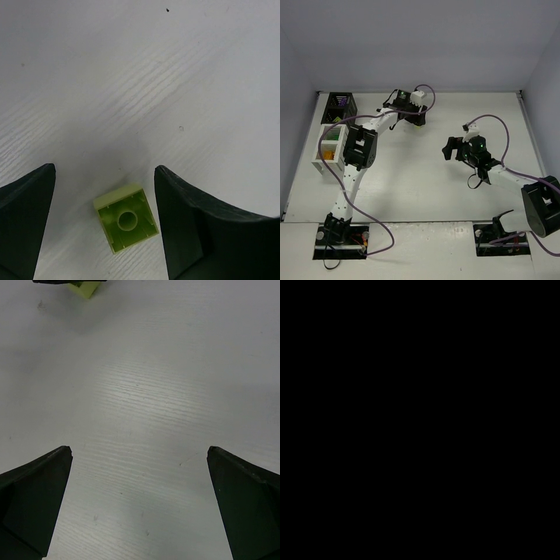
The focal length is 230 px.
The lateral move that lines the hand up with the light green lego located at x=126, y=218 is 1.5 cm right.
